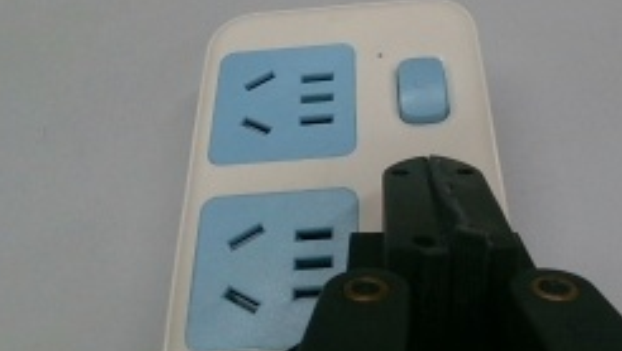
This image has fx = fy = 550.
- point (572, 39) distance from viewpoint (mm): 165
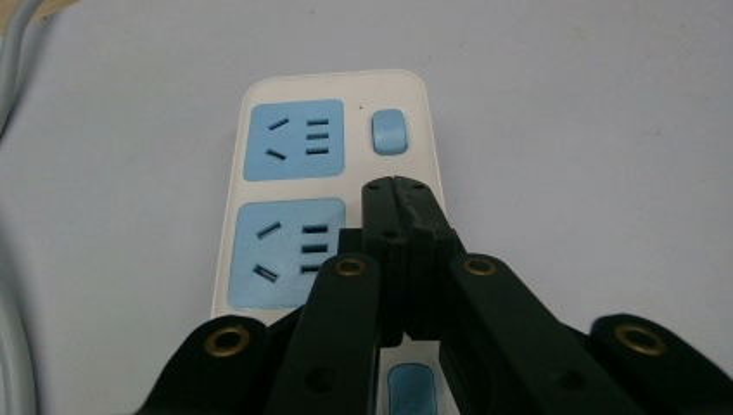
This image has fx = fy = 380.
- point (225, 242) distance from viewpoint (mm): 115
